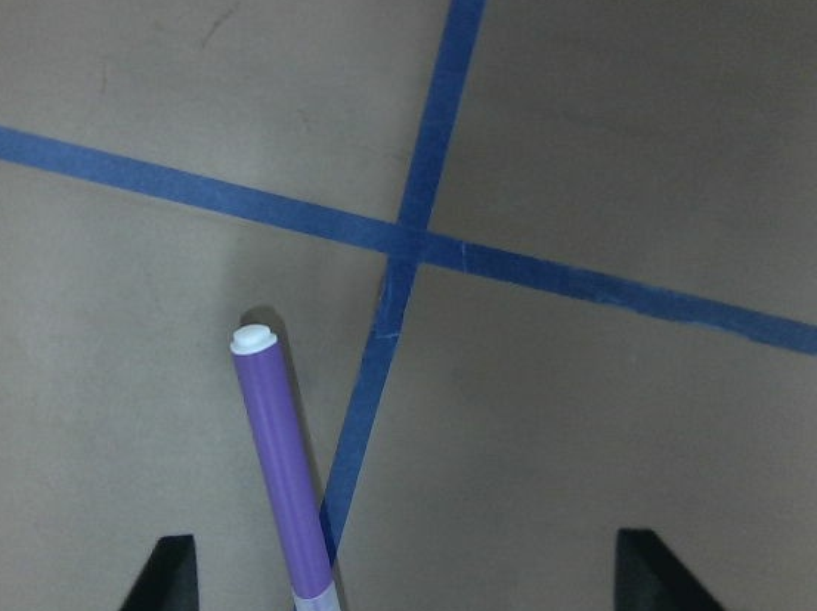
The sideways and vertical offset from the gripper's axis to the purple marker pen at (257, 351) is 0.041m left and 0.036m up.
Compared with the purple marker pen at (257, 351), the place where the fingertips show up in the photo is lower.
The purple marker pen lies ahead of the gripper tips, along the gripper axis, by 0.058m.
